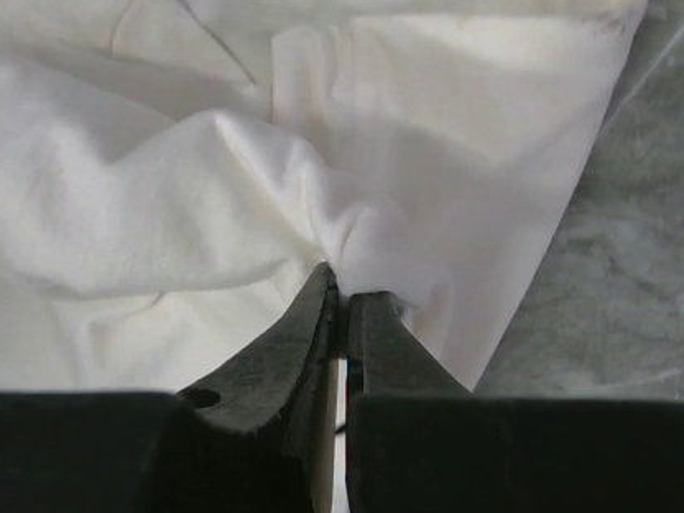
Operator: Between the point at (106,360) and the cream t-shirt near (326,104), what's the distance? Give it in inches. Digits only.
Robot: 5.3
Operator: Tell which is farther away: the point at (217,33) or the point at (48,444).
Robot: point at (217,33)
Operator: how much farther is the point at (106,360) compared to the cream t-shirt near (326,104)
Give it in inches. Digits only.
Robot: 1.5
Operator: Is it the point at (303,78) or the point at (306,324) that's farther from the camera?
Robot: point at (303,78)
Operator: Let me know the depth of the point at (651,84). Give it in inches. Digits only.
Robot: 8.2
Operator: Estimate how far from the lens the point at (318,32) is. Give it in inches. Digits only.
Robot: 8.8
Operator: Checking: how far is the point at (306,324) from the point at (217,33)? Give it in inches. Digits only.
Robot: 6.5
